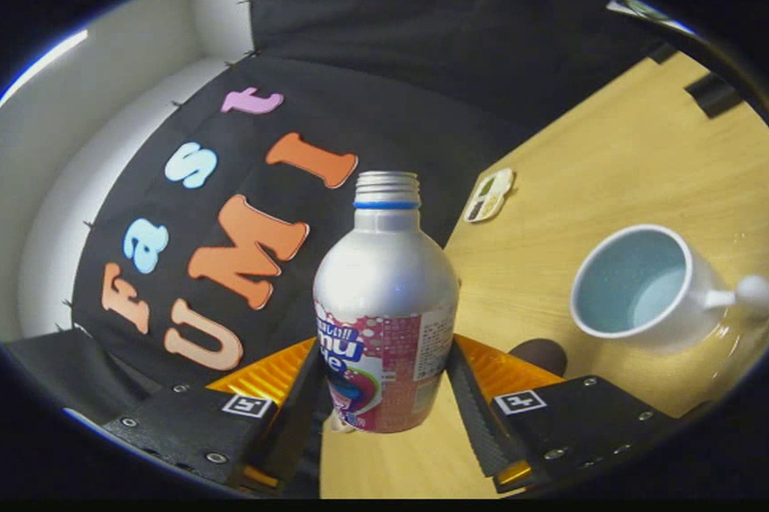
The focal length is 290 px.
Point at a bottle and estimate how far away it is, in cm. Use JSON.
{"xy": [385, 307], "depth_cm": 10.0}
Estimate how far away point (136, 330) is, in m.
0.651
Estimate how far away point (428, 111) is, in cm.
71.5
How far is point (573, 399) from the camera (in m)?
0.060
